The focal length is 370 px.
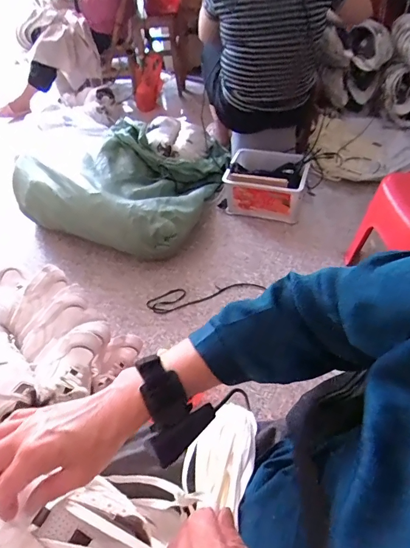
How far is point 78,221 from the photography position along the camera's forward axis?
49.14 inches

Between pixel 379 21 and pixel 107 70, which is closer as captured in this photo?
pixel 379 21

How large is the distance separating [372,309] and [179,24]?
2.52 meters

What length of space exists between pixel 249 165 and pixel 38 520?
1.33 meters

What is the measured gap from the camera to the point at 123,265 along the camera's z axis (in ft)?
4.22

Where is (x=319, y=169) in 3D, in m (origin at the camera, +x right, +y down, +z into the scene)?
(0.490, -0.445, 1.589)

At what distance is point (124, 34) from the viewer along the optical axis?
2.12m

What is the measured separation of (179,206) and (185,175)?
30.1cm

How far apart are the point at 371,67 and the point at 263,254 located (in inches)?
48.66

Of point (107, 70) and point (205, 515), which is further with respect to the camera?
point (107, 70)

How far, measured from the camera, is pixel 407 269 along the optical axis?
292mm

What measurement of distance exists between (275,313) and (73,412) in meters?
0.20

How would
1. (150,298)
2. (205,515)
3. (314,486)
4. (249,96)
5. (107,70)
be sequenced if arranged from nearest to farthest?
(205,515) < (314,486) < (150,298) < (249,96) < (107,70)

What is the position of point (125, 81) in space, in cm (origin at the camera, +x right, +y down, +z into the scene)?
(-49.2, -118.4, 230.9)

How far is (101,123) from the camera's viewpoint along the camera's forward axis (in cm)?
193.4

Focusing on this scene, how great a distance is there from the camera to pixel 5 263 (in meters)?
1.38

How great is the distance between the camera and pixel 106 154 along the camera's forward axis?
56.31 inches

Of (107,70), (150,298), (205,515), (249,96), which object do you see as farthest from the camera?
(107,70)

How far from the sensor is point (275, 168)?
1.48 meters

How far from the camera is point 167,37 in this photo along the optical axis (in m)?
2.33

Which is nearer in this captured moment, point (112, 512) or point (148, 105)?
point (112, 512)

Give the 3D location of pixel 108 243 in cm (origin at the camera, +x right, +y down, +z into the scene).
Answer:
(-32.5, -10.4, 126.3)

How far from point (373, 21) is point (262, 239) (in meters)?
1.51
